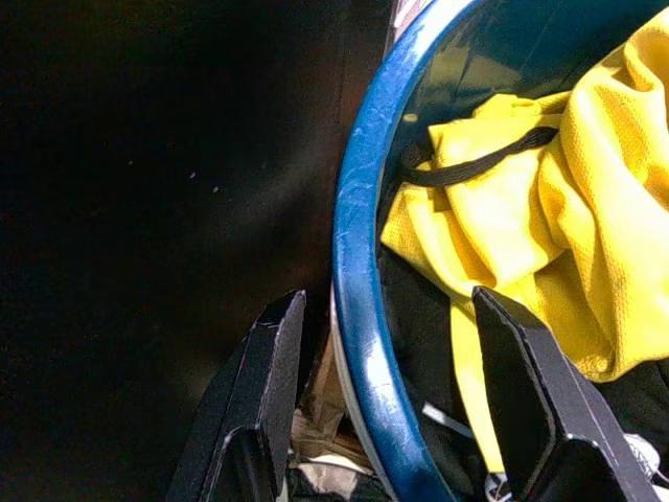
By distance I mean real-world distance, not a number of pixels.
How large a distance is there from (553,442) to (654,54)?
0.20 meters

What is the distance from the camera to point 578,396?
0.07m

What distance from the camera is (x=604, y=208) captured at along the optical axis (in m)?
0.17

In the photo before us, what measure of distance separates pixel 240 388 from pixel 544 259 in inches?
6.19

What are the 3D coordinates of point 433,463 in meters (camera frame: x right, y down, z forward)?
(0.026, 0.056, 0.111)

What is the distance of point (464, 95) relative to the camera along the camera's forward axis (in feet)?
0.77

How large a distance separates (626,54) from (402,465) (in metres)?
0.21

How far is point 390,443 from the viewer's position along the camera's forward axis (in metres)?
0.11

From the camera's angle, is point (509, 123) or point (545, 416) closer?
point (545, 416)

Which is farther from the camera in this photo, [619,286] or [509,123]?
[509,123]

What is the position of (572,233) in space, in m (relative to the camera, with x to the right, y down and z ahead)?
(0.099, -0.007, 0.176)

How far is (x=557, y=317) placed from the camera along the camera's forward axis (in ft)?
0.63

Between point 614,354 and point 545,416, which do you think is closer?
point 545,416

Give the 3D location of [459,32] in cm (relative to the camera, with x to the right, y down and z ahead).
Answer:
(5.6, -9.9, 19.0)

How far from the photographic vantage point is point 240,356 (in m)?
0.08

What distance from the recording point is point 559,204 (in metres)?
0.19

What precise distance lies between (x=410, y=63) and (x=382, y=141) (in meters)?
0.04

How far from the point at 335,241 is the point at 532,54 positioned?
174 millimetres

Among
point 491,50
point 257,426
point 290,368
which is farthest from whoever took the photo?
point 491,50

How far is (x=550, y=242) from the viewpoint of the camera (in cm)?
19.0

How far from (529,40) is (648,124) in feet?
0.26

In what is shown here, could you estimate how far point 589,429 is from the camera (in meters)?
0.07

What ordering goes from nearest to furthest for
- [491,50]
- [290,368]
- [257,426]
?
[257,426]
[290,368]
[491,50]
